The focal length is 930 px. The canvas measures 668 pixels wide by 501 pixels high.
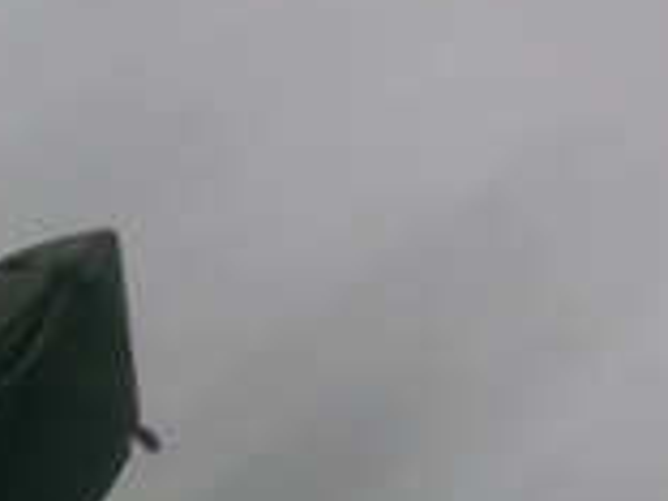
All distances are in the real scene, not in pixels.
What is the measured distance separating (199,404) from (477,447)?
0.046 m

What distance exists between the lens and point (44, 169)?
0.563ft

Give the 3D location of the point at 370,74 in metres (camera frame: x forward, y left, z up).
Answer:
(0.184, -0.008, 0.035)

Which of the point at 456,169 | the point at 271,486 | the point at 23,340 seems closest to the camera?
the point at 23,340

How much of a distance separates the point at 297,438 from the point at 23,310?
8.1 cm

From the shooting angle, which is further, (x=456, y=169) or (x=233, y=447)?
(x=456, y=169)

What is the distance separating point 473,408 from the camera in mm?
157

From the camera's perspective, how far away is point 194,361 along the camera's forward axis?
158 mm

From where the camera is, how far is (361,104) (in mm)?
181

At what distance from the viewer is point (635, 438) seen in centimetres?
15.7

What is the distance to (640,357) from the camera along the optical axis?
0.535 feet

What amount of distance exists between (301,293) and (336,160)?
28mm

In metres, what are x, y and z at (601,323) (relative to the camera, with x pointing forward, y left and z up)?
(0.165, -0.049, -0.013)

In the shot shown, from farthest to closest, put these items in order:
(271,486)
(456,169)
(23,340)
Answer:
(456,169) → (271,486) → (23,340)

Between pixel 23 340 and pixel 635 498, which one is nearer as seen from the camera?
pixel 23 340

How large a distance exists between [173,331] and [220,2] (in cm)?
7.0

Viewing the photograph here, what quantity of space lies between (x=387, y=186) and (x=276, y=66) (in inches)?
1.33

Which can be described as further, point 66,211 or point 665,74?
point 665,74

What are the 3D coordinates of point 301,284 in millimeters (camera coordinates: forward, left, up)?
(165, 5, -6)

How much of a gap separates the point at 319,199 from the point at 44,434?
0.098 metres

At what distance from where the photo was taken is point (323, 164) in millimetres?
175

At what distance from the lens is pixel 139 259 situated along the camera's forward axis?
0.542 feet

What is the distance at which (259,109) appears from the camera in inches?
7.07
